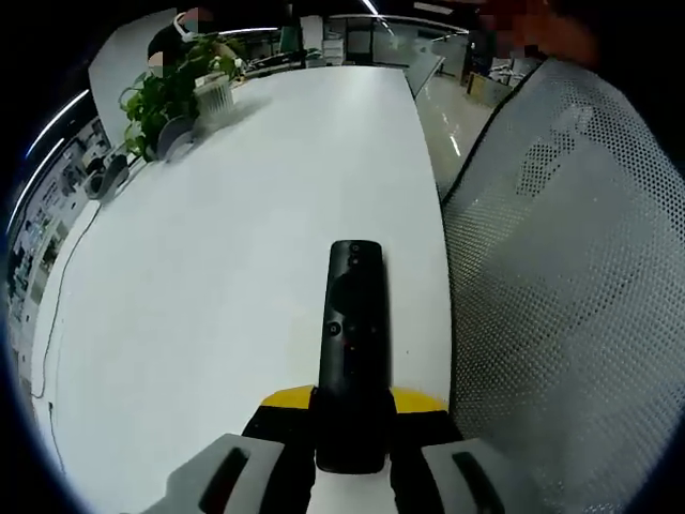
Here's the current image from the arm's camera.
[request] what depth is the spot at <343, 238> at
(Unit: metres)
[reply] 0.181 metres
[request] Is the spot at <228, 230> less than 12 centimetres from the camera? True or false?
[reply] false
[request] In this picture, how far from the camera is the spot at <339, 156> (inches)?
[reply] 9.9 inches
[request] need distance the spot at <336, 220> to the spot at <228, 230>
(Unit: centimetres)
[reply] 10.6 centimetres
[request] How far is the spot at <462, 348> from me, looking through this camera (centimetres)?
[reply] 14.0 centimetres
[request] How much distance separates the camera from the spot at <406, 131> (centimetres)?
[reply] 29.8 centimetres
